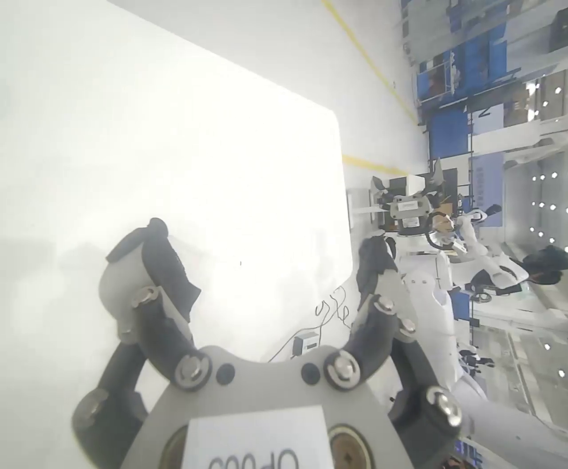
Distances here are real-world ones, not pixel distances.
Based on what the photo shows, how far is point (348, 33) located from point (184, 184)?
3.24 metres

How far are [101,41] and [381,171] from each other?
133.97 inches

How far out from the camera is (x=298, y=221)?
20.95 inches

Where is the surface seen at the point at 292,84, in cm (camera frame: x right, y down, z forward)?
(15.5, -120.9, 161.1)

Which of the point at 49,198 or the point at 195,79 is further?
the point at 195,79

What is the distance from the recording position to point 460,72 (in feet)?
12.47

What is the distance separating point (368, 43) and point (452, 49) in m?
2.45

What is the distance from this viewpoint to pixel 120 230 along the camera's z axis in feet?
0.84

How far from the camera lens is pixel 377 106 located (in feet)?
9.59

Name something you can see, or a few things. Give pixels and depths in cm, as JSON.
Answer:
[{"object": "white label", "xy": [257, 437], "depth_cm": 4.7}]

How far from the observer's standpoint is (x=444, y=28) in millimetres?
3521

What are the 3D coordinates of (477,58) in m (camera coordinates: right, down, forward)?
(3.721, -3.162, 3.596)

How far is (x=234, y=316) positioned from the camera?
37.9 centimetres

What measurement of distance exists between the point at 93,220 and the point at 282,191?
356mm

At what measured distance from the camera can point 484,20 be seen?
3.27 m

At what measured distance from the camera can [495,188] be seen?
4.44 metres

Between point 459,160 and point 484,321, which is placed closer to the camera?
point 484,321

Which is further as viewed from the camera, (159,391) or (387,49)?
(387,49)
